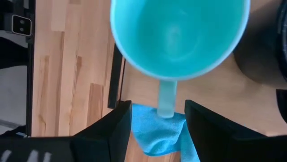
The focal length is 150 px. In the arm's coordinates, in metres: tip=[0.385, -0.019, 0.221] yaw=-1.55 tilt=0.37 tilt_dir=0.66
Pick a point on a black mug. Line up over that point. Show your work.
Black mug: at (264, 53)
Going straight down, the gripper lands at: (161, 104)
Error right in the image ~ 0.078 m
Error up in the image ~ 0.039 m
Image right, in the arm's axes = (cos(yaw), sin(yaw)) = (cos(-1.55), sin(-1.55)) = (0.021, -1.000)
Image up, in the arm's axes = (-sin(yaw), cos(yaw)) = (1.000, 0.021)
Move = error right * image right + error up * image up = 0.078 * (0.021, -1.000) + 0.039 * (1.000, 0.021) = (0.041, -0.077) m
Target = tip + move = (0.385, -0.019) + (0.041, -0.077) = (0.426, -0.096) m
Length of the move = sqrt(0.041**2 + (-0.077)**2) = 0.087 m
Lined up before the move (within 0.02 m)? 0.087 >= 0.02, so no
